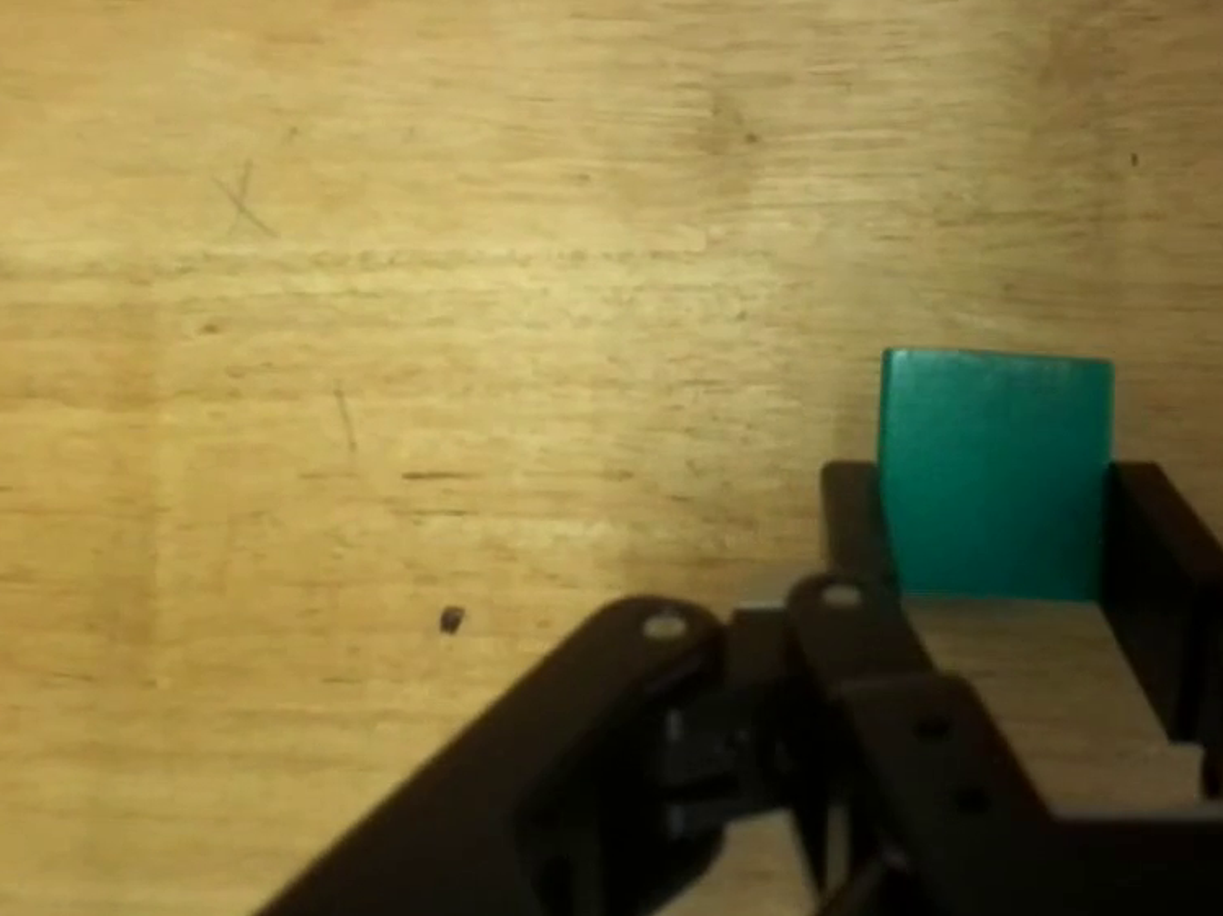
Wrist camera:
[INFO] width of the green block at (990, 415) (centimetres): 3
[INFO] the green block at (990, 415) depth estimate (centimetres): 16
